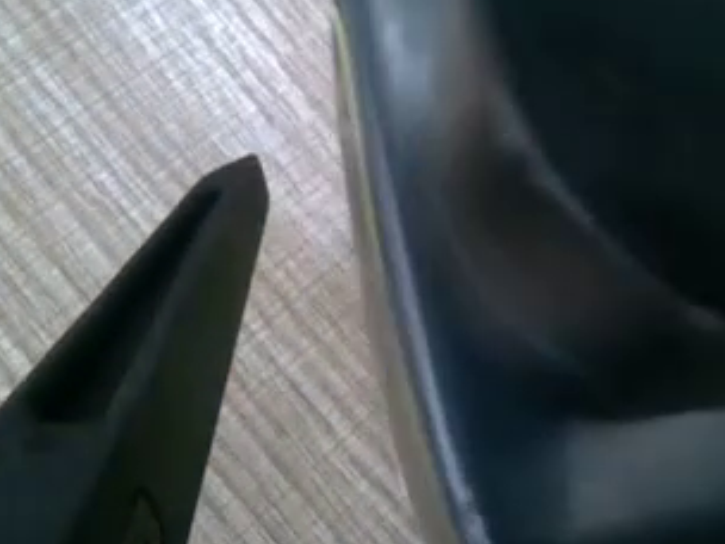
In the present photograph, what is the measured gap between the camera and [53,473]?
78mm

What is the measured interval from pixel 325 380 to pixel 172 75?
0.072 m

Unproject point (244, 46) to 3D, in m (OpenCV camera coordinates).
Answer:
(-0.025, -0.049, 0.173)

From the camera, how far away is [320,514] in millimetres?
152

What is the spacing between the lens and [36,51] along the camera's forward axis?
17.0cm

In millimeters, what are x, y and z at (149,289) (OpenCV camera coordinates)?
(-25, 2, 99)

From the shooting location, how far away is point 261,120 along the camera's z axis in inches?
6.65

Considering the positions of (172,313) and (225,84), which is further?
(225,84)

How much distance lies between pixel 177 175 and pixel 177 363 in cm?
7.7

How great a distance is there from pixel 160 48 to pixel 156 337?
0.098 metres

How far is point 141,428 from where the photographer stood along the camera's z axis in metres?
0.087

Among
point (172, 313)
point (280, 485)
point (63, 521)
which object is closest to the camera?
point (63, 521)

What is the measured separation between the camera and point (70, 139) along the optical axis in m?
0.166

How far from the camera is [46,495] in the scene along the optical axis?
2.98 inches

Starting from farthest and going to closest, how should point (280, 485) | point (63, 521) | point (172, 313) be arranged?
point (280, 485)
point (172, 313)
point (63, 521)

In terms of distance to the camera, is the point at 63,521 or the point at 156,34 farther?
the point at 156,34

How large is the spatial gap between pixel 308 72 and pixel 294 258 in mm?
42

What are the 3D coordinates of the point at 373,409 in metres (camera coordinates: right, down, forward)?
(0.003, 0.026, 0.156)

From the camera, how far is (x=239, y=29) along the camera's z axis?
173 millimetres

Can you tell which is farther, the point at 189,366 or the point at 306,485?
the point at 306,485

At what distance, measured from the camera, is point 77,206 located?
163mm

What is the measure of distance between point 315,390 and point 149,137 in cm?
6.2
